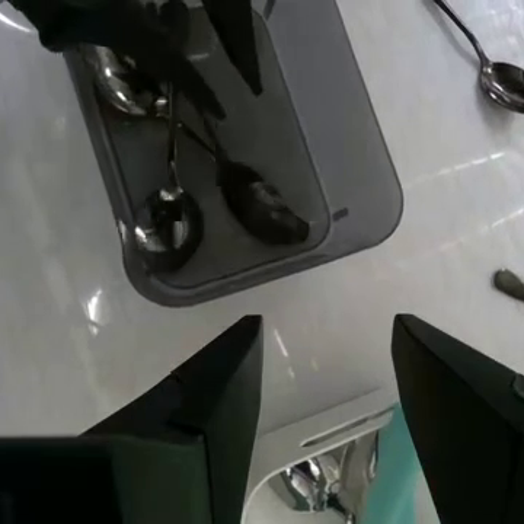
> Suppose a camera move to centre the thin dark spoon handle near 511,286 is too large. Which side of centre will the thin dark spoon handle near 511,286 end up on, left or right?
left
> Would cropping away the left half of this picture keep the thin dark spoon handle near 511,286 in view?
yes
